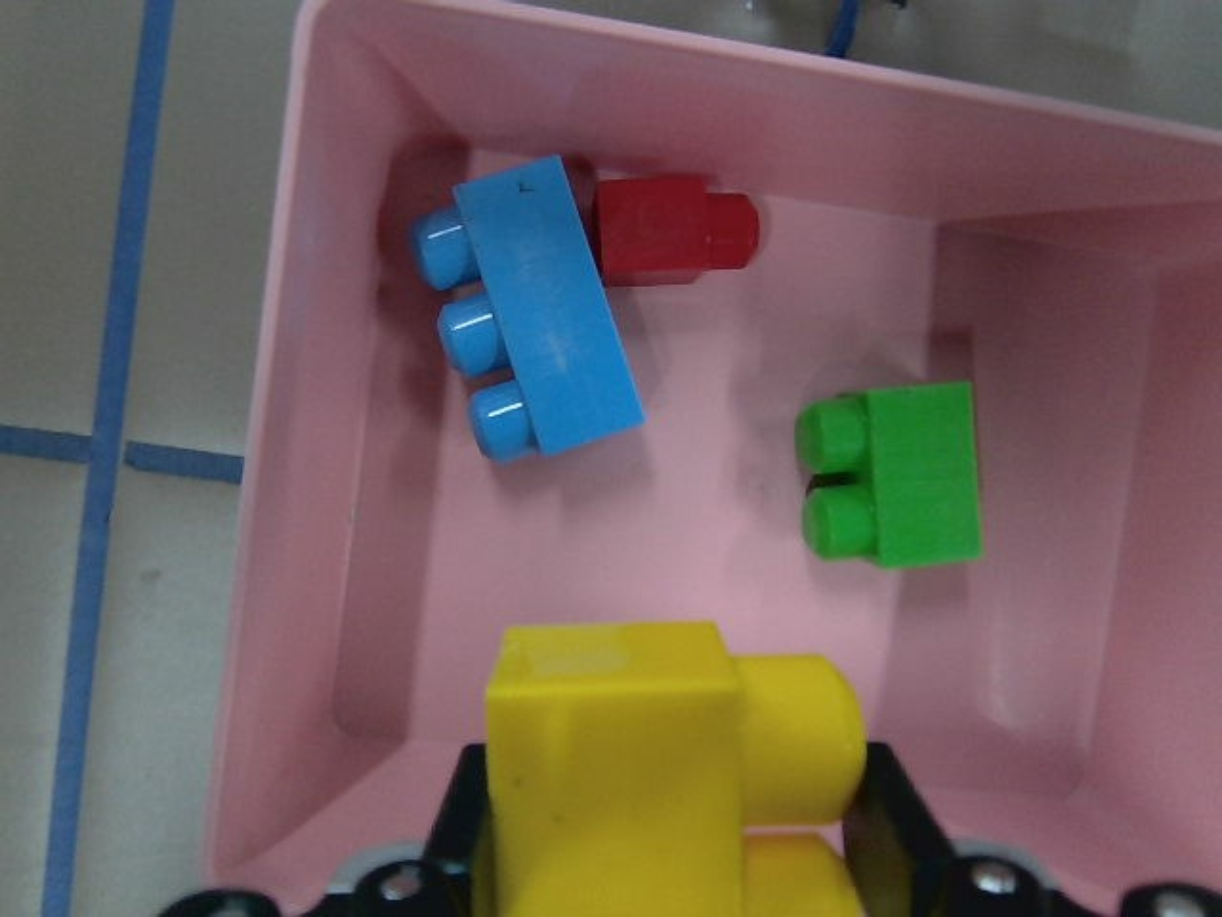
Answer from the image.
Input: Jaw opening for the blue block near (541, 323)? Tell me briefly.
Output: My estimate is 5.2 centimeters.
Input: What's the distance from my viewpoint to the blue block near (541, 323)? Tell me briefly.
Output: The camera is 26.7 centimeters from the blue block near (541, 323).
